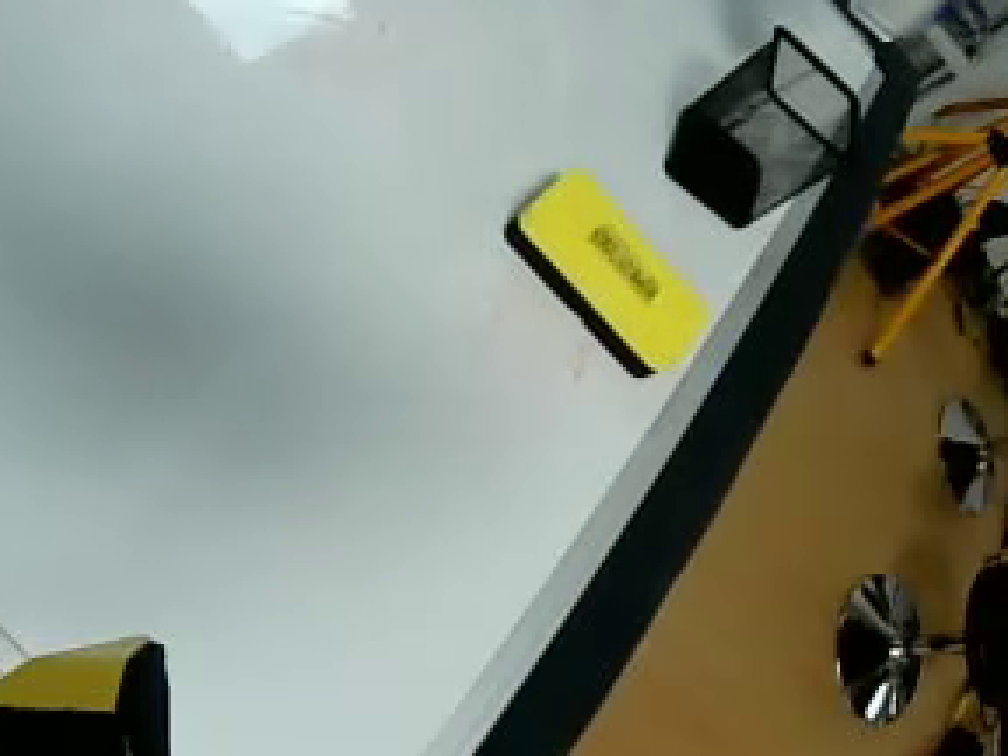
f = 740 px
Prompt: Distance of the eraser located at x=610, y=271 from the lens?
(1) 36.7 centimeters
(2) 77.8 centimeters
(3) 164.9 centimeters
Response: 1

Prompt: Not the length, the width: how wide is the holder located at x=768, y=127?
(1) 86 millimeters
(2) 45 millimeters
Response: 1

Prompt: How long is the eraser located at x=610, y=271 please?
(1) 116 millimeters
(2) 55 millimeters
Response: 1

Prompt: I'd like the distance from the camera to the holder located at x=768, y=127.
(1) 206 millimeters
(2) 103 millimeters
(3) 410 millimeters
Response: 3

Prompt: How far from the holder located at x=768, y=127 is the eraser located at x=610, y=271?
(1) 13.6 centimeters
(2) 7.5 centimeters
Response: 1

